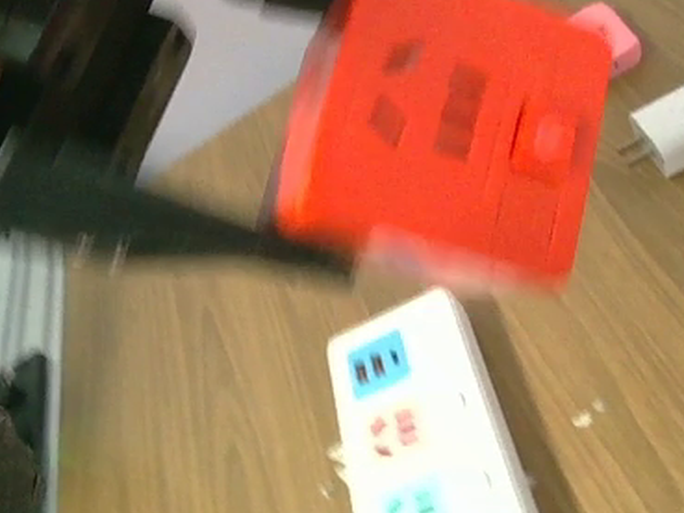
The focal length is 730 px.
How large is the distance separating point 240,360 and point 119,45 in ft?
1.11

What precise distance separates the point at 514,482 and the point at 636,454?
0.193 ft

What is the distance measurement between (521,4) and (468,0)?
13mm

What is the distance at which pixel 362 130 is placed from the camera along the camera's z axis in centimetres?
14.1

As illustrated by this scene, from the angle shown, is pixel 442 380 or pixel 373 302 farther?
pixel 373 302

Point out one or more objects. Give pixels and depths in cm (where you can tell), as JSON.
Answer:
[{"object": "pink block", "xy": [608, 37]}, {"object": "cube", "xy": [451, 130], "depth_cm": 14.5}]

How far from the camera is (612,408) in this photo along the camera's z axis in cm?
34.4

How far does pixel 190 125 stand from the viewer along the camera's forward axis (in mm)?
725

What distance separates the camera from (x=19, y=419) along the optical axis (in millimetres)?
553

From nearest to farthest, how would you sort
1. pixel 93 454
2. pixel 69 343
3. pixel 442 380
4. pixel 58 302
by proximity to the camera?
pixel 442 380 → pixel 93 454 → pixel 69 343 → pixel 58 302

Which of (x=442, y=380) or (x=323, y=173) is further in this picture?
(x=442, y=380)

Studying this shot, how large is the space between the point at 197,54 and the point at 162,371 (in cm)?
31.3

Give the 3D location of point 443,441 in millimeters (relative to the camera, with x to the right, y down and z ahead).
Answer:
(48, 86, 345)

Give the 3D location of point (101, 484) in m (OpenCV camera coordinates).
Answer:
(-0.156, 0.147, 0.487)

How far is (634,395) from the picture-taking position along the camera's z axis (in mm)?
343

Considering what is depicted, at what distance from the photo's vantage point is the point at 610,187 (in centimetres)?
41.9

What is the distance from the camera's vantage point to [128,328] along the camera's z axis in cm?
57.3

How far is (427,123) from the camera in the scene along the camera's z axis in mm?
144
